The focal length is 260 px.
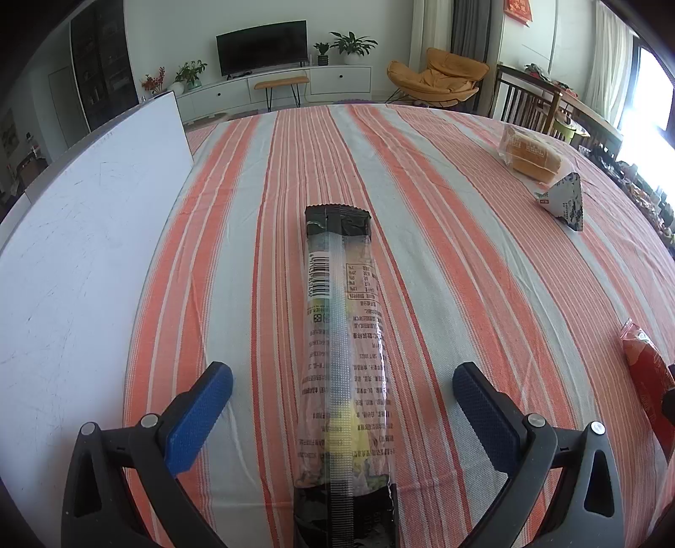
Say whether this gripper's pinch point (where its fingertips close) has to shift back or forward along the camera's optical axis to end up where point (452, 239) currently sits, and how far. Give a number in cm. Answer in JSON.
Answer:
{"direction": "forward", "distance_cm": 3.3}

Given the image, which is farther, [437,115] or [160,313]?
[437,115]

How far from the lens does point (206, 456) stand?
8.6 cm

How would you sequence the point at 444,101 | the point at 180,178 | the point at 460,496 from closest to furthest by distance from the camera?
the point at 460,496
the point at 180,178
the point at 444,101

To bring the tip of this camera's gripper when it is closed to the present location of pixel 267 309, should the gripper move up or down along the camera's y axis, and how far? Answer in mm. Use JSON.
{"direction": "up", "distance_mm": 24}

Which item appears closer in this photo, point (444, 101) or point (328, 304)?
point (328, 304)

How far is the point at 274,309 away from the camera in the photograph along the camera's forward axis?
13.2 centimetres

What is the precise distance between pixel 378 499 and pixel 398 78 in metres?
2.090

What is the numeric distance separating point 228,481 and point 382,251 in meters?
0.149

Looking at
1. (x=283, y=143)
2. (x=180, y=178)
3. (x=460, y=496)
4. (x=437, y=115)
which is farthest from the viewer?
(x=437, y=115)

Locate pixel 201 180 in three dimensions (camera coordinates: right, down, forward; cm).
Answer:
(-14.1, -11.0, 21.9)

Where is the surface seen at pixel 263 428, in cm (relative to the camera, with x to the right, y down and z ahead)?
(-3.3, 6.0, 9.6)

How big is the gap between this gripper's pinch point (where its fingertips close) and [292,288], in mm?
45

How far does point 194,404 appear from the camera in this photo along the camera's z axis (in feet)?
0.239

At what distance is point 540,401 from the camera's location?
96 mm

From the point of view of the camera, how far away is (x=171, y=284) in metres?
0.142

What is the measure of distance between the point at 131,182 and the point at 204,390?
0.152 m

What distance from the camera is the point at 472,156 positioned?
254mm

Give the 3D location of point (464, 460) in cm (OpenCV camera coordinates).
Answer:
(5.4, 7.5, 8.5)

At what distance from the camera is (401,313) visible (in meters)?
0.130

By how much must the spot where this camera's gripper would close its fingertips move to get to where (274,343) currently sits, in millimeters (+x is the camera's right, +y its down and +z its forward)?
(-32, -8, -10)

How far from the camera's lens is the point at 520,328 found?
0.403 feet

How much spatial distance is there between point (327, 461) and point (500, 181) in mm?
282

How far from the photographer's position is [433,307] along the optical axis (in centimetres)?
13.2

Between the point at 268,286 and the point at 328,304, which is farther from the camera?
the point at 268,286

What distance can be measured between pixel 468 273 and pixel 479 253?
2.4 cm

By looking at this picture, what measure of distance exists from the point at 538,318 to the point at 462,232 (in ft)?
0.266
